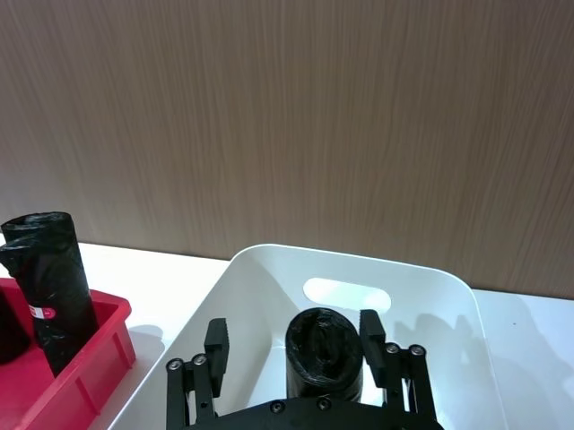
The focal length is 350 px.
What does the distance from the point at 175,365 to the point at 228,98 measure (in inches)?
12.08

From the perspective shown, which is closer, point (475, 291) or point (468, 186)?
point (468, 186)

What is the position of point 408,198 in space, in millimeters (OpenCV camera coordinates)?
(137, -19, 392)

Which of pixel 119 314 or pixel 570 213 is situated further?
pixel 570 213

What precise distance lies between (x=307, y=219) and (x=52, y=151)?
35.2 centimetres

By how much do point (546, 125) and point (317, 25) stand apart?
23.2 cm

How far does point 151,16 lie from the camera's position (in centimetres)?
35.4

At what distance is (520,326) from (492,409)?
0.221 meters

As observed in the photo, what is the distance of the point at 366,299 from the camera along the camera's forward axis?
32.0 centimetres

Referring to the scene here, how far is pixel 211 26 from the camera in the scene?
34.6 cm

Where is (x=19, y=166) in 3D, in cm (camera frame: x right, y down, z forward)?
(-37.6, -7.0, 49.5)

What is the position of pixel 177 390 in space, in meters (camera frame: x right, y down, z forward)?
(-0.038, 0.061, 0.123)

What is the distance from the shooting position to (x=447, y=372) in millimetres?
288

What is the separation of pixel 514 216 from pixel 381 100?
191mm

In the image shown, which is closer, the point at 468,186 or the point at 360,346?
the point at 360,346

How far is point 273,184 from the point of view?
421mm

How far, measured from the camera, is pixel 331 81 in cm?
34.8

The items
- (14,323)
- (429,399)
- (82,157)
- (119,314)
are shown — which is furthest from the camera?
(82,157)

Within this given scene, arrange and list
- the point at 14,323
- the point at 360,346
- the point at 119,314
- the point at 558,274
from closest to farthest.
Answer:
the point at 360,346 < the point at 119,314 < the point at 14,323 < the point at 558,274

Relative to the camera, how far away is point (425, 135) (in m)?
0.354

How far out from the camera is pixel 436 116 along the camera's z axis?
0.342 meters

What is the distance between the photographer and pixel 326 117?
367 mm

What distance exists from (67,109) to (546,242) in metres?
0.577
